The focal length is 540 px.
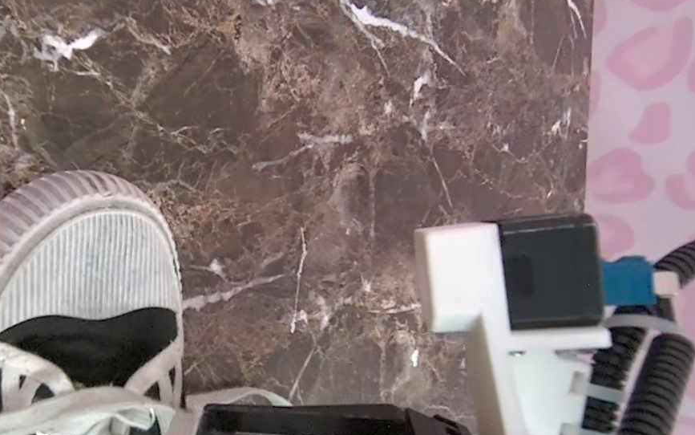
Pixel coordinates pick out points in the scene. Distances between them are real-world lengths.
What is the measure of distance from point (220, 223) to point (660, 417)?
17.3cm

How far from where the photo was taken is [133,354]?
182 mm

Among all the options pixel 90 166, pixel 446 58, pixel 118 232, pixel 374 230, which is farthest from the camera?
pixel 446 58

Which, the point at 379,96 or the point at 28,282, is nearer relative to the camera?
the point at 28,282

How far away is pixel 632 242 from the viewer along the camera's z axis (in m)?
0.683

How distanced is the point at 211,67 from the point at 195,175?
1.95 inches

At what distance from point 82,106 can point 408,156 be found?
23.6 cm

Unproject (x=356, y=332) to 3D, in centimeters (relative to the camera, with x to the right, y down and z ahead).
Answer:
(0.3, 6.8, 35.6)

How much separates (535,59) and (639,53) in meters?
0.186

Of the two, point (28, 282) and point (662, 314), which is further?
point (662, 314)

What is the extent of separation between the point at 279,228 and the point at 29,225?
0.516 ft

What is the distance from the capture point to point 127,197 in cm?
18.2

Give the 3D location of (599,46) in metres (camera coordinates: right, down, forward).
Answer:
(0.241, -0.162, 0.693)

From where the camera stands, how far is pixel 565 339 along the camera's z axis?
0.177 m

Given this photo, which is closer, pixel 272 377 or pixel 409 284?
pixel 272 377

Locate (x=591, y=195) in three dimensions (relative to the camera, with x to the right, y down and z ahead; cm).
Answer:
(24.1, -1.8, 69.8)

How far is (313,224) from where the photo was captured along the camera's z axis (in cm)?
32.1

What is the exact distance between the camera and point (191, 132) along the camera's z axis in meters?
0.249

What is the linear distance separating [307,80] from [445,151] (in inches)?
5.86

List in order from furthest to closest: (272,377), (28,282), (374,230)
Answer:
1. (374,230)
2. (272,377)
3. (28,282)

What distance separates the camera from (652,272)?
7.49 inches

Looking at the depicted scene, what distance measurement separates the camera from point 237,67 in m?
0.273

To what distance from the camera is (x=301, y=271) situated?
12.35 inches
